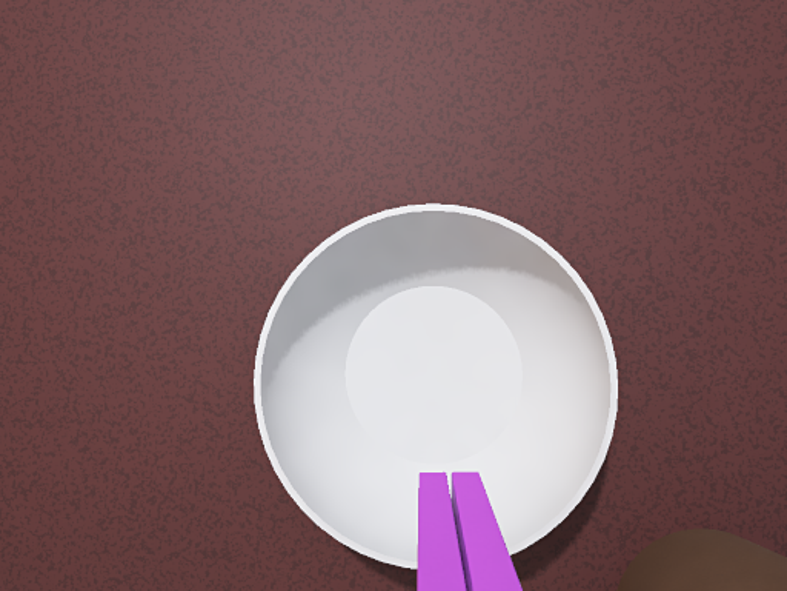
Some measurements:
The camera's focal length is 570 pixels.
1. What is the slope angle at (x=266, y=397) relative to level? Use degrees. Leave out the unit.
80
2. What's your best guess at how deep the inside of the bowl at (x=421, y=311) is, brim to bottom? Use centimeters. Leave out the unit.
3.2
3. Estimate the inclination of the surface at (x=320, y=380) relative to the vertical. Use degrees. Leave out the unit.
43
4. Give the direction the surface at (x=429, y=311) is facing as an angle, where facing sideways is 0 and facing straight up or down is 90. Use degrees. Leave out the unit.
90
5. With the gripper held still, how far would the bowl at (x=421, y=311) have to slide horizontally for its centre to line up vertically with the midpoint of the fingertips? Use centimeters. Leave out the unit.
2.0
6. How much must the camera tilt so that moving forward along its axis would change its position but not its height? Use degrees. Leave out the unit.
84
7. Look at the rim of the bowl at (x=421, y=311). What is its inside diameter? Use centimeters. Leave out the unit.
9.3
